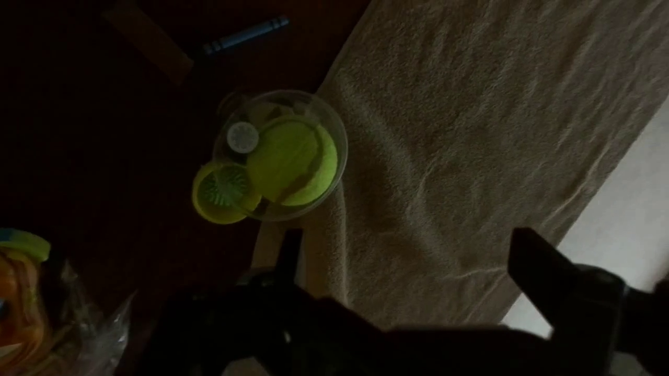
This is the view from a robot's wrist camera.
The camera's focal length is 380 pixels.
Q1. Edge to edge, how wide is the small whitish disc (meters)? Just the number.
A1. 0.019

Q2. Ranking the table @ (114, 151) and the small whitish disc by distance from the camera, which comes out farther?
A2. table

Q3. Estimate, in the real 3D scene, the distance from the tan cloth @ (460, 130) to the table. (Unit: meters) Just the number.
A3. 0.364

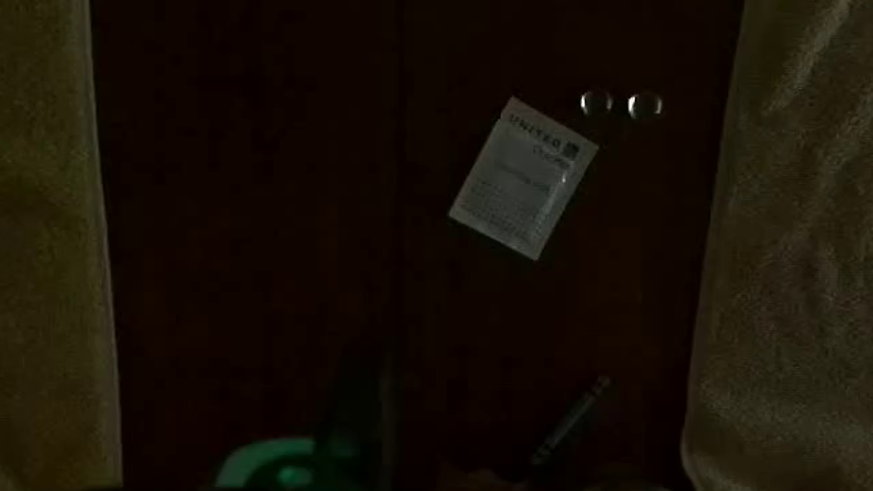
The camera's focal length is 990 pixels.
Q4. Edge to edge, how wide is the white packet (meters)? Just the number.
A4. 0.063

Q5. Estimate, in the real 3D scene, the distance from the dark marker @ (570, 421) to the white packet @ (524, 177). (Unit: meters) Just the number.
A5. 0.162

